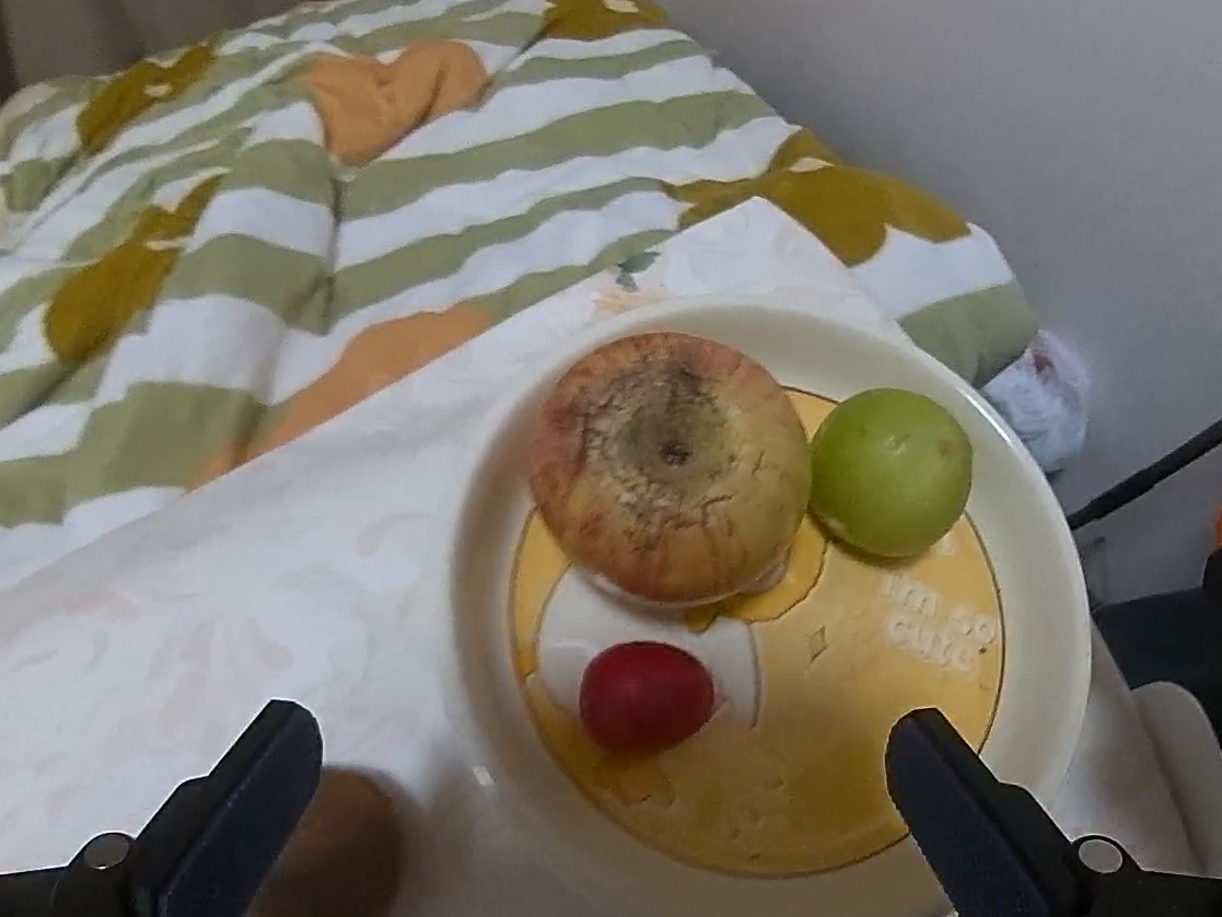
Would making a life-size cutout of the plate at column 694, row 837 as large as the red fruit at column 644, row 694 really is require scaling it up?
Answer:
No.
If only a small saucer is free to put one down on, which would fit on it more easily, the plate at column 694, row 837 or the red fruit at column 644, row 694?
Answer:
The red fruit.
